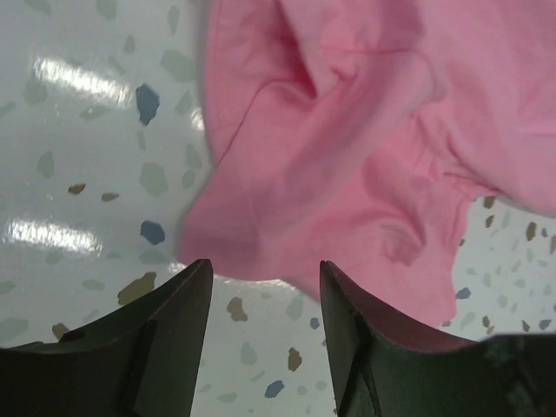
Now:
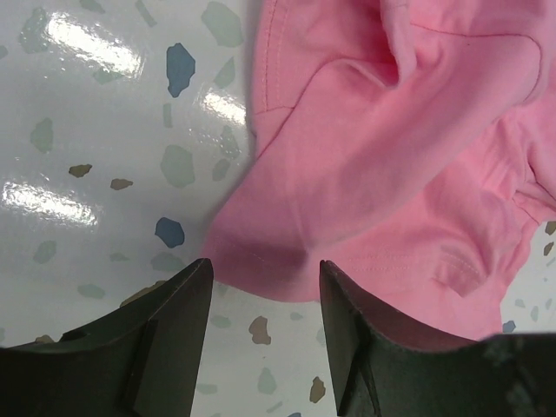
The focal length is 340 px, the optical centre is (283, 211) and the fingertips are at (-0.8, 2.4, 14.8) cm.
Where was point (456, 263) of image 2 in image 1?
[398, 238]
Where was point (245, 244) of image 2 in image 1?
[214, 236]
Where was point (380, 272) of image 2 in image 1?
[332, 250]
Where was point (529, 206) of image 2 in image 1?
[461, 185]
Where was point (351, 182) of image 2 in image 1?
[294, 178]
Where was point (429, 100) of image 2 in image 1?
[352, 106]
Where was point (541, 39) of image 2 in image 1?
[425, 51]
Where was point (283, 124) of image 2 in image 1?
[234, 138]
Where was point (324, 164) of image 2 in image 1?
[271, 166]
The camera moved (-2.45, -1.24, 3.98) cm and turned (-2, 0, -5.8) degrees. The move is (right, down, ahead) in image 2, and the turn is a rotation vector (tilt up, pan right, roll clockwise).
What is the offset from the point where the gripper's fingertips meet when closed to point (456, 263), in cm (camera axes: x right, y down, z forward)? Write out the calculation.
In image 1: (398, 238)
Lens distortion: small
Corrected for the turn = (398, 238) rotated by (2, 0, 5.8) degrees = (395, 238)
Shift in x = 395 - 456 = -61 px
Pixels from centre = 395 - 283 = 112 px
Depth = (focal length * move right - pixels from centre * move ahead) / shift = (340 * (-2.45) - 112 * 3.98) / (-61) = (-833 - 445.76) / (-61) = -1278.76 / (-61) = 21.0 cm
Right of the camera = (x - centre x) * depth / focal length = (456 - 283) * 21.0 / 340 = 10.7 cm
Down from the camera = (y - centre y) * depth / focal length = (263 - 211) * 21.0 / 340 = 3.2 cm
Offset = (right, down, depth) - fingertips = (10.7, 3.2, 21.0) - (-0.8, 2.4, 14.8) = (11.5, 0.8, 6.2) cm
Between the fingers? no
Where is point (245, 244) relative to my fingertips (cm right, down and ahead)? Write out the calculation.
In image 1: (214, 236)
Lens distortion: small
Corrected for the turn = (214, 236) rotated by (2, 0, 5.8) degrees = (213, 217)
Shift in x = 213 - 245 = -32 px
Pixels from centre = 213 - 283 = -70 px
Depth = (focal length * move right - pixels from centre * move ahead) / shift = (340 * (-2.45) - (-70) * 3.98) / (-32) = (-833 - (-278.6)) / (-32) = -554.4 / (-32) = 17.3 cm
Right of the camera = (x - centre x) * depth / focal length = (245 - 283) * 17.3 / 340 = -1.9 cm
Down from the camera = (y - centre y) * depth / focal length = (244 - 211) * 17.3 / 340 = 1.7 cm
Offset = (right, down, depth) - fingertips = (-1.9, 1.7, 17.3) - (-0.8, 2.4, 14.8) = (-1.1, -0.7, 2.5) cm
Between the fingers? no
